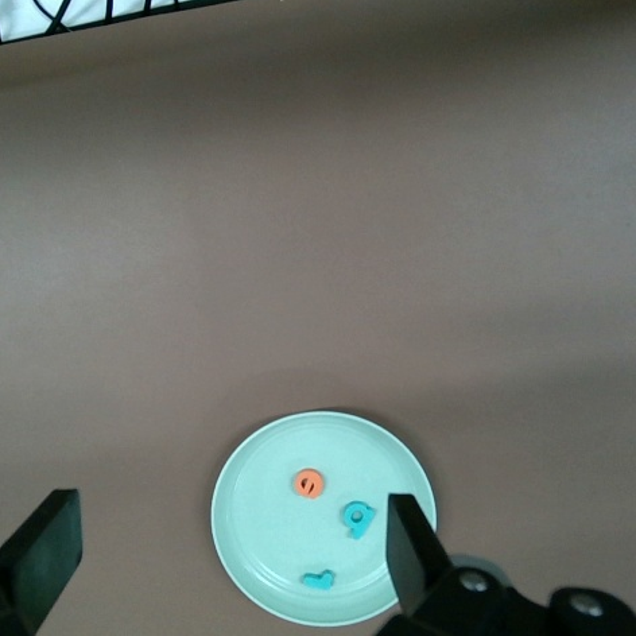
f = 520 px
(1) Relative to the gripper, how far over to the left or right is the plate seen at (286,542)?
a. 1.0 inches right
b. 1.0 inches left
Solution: a
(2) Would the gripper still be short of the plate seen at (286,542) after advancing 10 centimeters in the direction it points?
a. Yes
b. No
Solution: a
